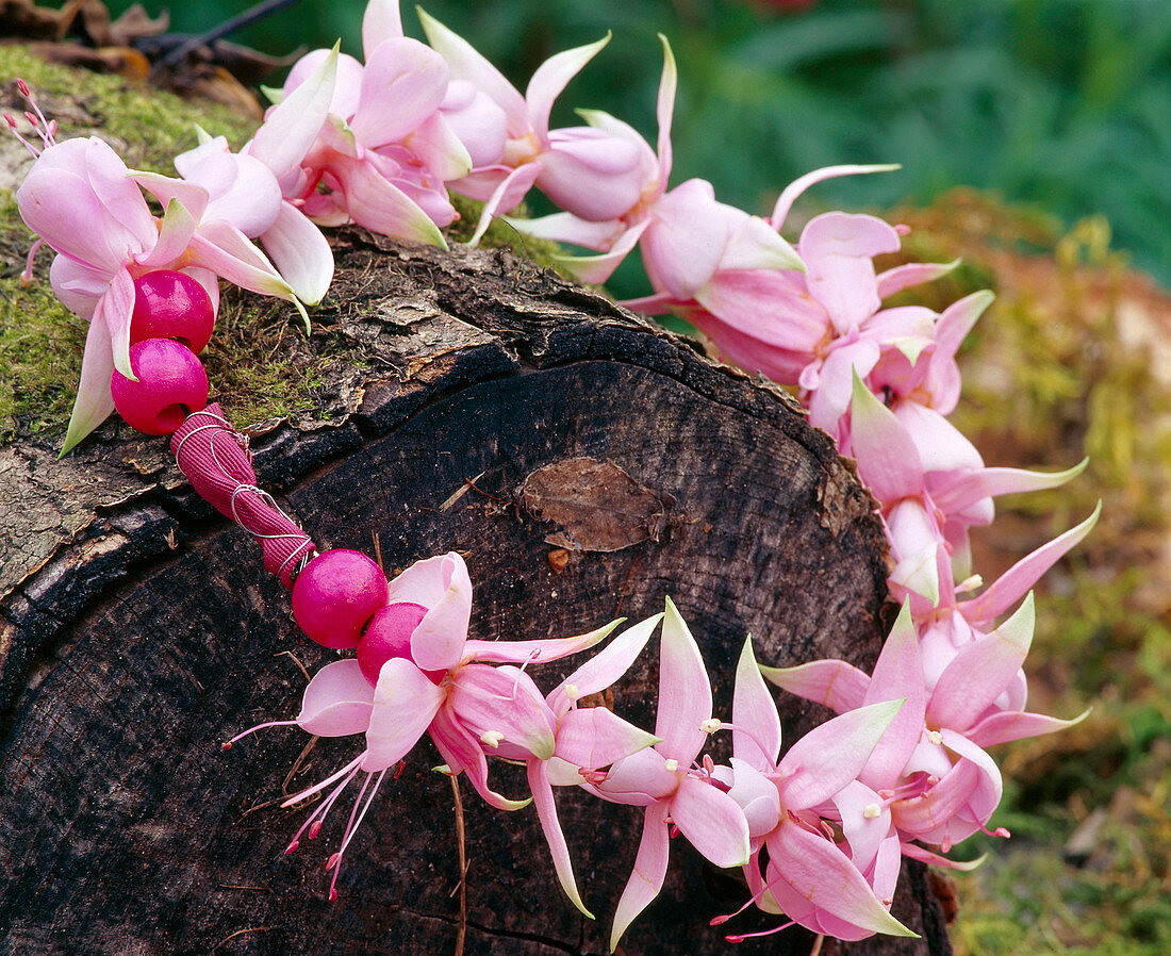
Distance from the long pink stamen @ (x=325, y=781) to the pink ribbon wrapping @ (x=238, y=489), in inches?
~2.0 in
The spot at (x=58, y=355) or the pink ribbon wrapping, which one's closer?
The pink ribbon wrapping, I think.
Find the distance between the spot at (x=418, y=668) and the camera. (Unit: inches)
Somewhere near 9.3 in.
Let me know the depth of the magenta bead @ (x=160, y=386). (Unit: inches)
The camera is 9.6 in from the magenta bead @ (x=160, y=386).
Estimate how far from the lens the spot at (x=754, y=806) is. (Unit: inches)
Roughly 9.7 in.
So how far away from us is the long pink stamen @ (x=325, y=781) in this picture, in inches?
Roughly 9.6 in from the viewpoint.
